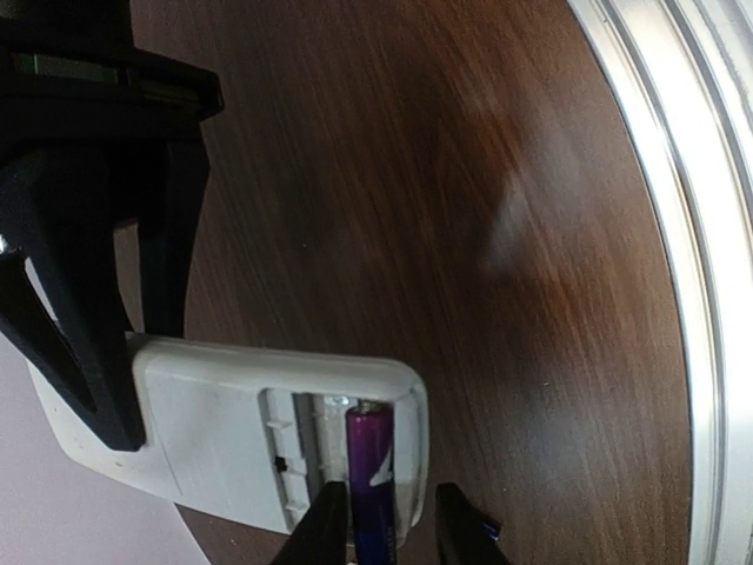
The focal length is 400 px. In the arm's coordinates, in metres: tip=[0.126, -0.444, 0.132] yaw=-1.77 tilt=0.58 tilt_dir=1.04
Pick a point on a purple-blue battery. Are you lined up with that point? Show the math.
Purple-blue battery: at (370, 423)
Where the gripper would land: (391, 499)
Error right in the picture: about 0.000 m
Error up in the picture: about 0.029 m
Picture right, in the arm's axes = (cos(yaw), sin(yaw)) = (cos(-1.77), sin(-1.77)) = (-0.198, -0.980)
Picture up, in the arm's axes = (-sin(yaw), cos(yaw)) = (0.980, -0.198)
Move = error right * picture right + error up * picture up = 0.000 * (-0.198, -0.980) + 0.029 * (0.980, -0.198) = (0.028, -0.006) m
Goal = tip + move = (0.126, -0.444) + (0.028, -0.006) = (0.154, -0.450) m
Distance to move = sqrt(0.028^2 + (-0.006)^2) = 0.029 m
Lined up (within 0.02 m)? 0.029 >= 0.02, so no
